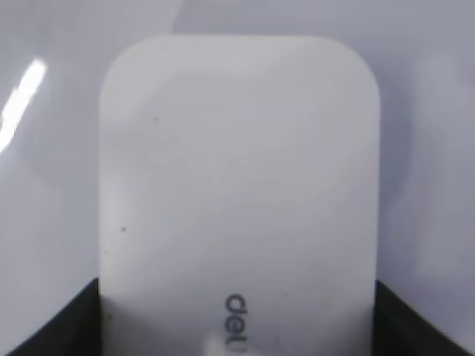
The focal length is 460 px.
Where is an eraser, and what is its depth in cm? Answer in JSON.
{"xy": [239, 235], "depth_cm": 10.0}
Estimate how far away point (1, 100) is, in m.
0.135
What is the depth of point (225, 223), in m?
0.100
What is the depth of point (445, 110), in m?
0.123
